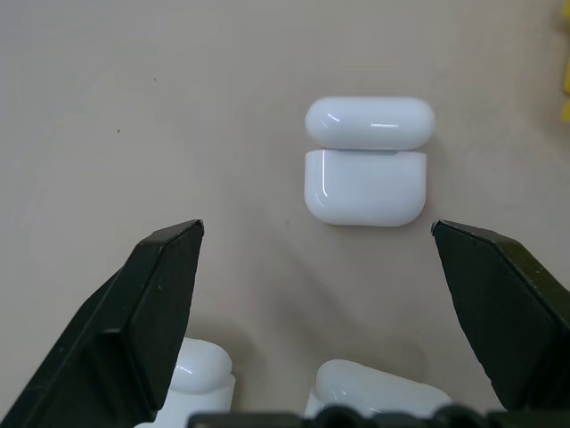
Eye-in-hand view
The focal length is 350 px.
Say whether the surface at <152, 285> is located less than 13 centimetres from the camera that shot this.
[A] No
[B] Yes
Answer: [B] Yes
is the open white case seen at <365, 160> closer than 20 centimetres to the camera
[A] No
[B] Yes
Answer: [B] Yes
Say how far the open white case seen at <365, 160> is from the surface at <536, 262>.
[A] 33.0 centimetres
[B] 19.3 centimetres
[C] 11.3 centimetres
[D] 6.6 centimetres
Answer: [D] 6.6 centimetres
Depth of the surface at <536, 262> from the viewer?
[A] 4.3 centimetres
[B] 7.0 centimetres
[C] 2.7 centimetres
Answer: [B] 7.0 centimetres
